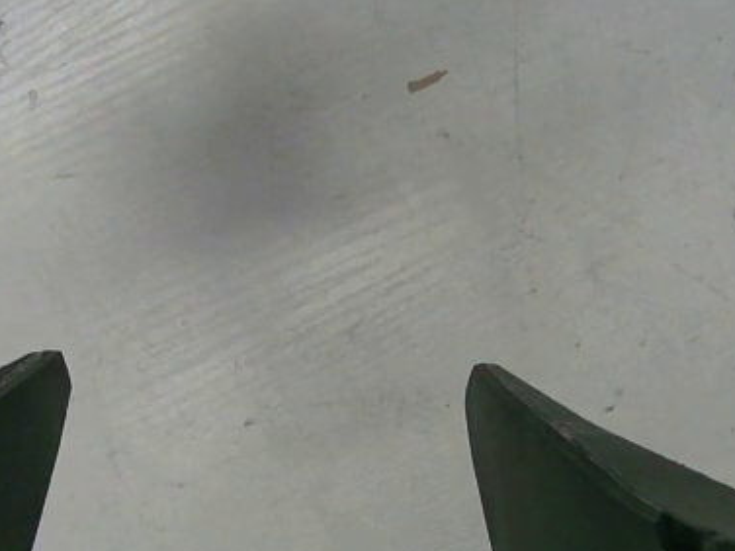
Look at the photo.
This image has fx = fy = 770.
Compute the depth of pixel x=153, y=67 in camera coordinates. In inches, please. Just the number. 8.5
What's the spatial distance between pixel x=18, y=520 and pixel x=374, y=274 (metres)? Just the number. 0.146
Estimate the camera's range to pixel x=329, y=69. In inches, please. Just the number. 8.9
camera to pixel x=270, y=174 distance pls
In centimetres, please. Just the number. 23.2
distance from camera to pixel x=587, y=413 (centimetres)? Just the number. 27.7
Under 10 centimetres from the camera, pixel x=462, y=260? no
